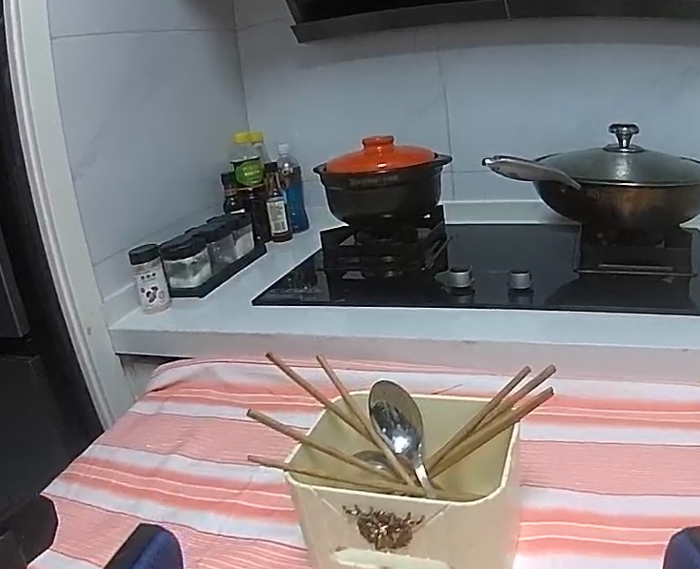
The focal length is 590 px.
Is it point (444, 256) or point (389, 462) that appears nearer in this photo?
point (389, 462)

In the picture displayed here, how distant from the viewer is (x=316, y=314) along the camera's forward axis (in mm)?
853

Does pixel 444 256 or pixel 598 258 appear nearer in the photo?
pixel 598 258

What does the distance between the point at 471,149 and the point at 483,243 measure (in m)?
0.256

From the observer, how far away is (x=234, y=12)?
1.270 meters

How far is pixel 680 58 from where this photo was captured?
37.86 inches

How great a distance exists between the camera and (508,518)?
1.269ft

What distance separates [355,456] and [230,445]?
0.793ft

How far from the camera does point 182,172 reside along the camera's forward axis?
3.714 feet

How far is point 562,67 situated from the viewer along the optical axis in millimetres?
1066

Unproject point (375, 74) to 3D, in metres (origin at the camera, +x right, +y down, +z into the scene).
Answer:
(0.047, -0.456, 1.217)

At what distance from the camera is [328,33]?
115.2cm

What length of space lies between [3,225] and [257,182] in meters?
0.558

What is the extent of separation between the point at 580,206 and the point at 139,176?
755mm

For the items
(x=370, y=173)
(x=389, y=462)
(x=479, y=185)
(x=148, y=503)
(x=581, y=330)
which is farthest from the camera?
(x=479, y=185)

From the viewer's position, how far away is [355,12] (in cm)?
108.9

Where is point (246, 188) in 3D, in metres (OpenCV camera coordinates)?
(-0.226, -0.209, 1.245)

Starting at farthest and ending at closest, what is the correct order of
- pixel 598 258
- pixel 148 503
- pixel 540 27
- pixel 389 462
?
pixel 540 27, pixel 598 258, pixel 148 503, pixel 389 462

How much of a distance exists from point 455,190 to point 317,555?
960mm

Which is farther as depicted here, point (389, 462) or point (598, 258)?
point (598, 258)

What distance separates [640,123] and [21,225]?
1143 millimetres

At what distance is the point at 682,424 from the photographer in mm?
547

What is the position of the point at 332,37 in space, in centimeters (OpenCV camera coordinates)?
(-4.7, -52.2, 116.5)
